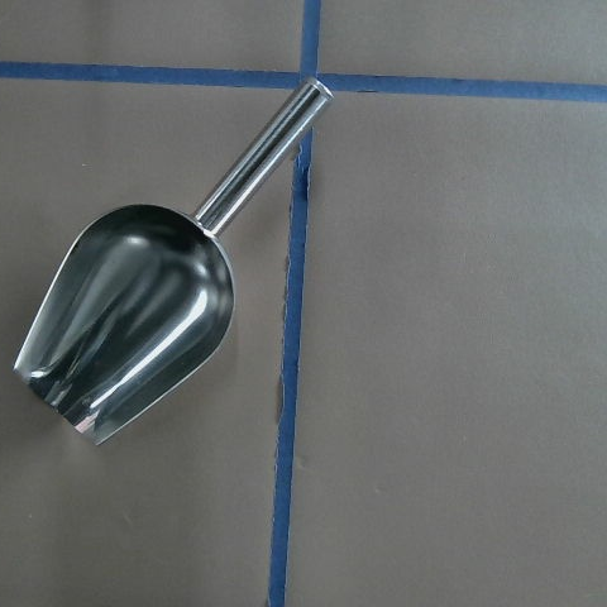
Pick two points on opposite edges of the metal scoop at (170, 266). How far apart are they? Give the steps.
Real size ≈ 24.1 cm
Endpoints: (49, 403), (327, 90)
Apparent size = sqrt((327 - 49)^2 + (403 - 90)^2) = 419 px
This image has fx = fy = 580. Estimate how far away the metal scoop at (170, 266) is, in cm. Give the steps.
Distance = focal length * real size / apparent size = 580 * 24.1 / 419 = 33.4 cm
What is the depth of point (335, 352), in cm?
36.5
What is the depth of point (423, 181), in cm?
36.2
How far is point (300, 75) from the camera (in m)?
0.364
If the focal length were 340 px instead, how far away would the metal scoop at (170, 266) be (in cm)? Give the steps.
Distance = focal length * real size / apparent size = 340 * 24.1 / 419 = 19.6 cm
